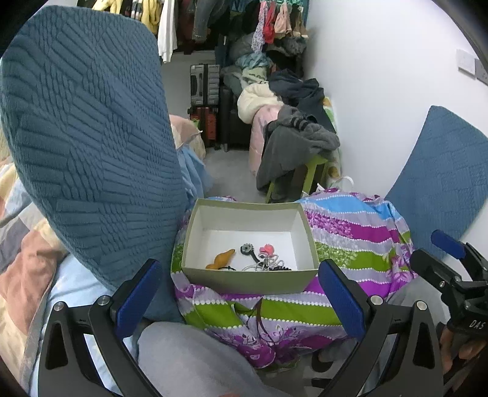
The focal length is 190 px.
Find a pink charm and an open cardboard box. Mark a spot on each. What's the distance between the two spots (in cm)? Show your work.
Pink charm: pixel (266, 249), depth: about 44.6 cm
Open cardboard box: pixel (250, 278), depth: about 30.6 cm
Gap in the image plane: about 5.0 cm
Depth gap = 44.6 - 30.6 = 14.0 cm
Straight-line distance = sqrt(gap in the image plane^2 + depth gap^2) = sqrt(5.0^2 + 14.0^2) = 14.9 cm
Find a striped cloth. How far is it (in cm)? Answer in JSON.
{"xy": [350, 238], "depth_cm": 49.6}
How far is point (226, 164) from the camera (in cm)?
159.6
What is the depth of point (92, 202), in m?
0.15
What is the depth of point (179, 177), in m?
0.45
